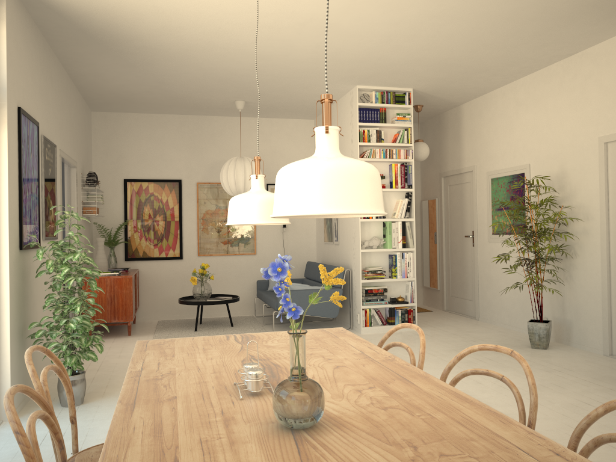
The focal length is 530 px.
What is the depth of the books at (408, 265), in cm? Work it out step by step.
Opposite edges: (407, 253), (408, 277)
True size ≈ 29.5 cm
Size in pixels = sqrt((408 - 407)^2 + (277 - 253)^2) = 24 px
Distance from the camera = focal length * true size / size in pixels = 530 * 29.5 / 24 = 651.5 cm
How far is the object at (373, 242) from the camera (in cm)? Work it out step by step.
Opposite edges: (361, 243), (383, 242)
True size ≈ 26.1 cm
Size in pixels = sqrt((383 - 361)^2 + (243 - 242)^2) = 22 px
Distance from the camera = focal length * true size / size in pixels = 530 * 26.1 / 22 = 628.8 cm
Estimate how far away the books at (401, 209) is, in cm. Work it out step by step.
Opposite edges: (405, 198), (398, 218)
True size ≈ 24.9 cm
Size in pixels = sqrt((405 - 398)^2 + (218 - 198)^2) = 21 px
Distance from the camera = focal length * true size / size in pixels = 530 * 24.9 / 21 = 628.4 cm
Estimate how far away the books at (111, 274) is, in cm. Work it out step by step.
Opposite edges: (99, 274), (120, 273)
True size ≈ 24.5 cm
Size in pixels = sqrt((120 - 99)^2 + (274 - 273)^2) = 21 px
Distance from the camera = focal length * true size / size in pixels = 530 * 24.5 / 21 = 618.3 cm
